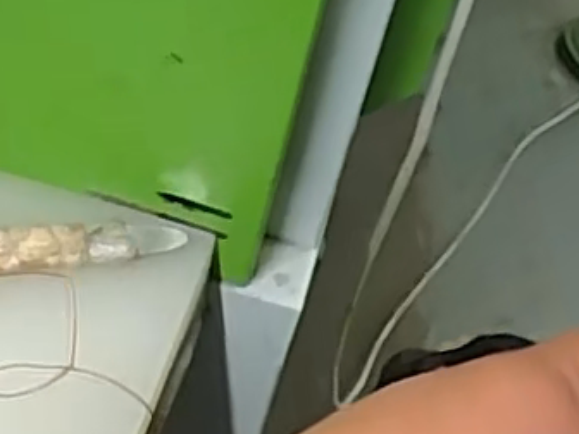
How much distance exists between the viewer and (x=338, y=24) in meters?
0.476

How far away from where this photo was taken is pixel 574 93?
2308mm

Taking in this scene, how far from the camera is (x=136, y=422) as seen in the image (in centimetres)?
44.4

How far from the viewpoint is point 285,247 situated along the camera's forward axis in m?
0.583

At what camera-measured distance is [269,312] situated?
0.557m

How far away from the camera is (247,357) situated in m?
0.576

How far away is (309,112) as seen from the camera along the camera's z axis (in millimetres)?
523

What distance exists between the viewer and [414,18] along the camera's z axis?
1.695 feet

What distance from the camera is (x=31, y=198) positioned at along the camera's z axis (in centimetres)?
52.7
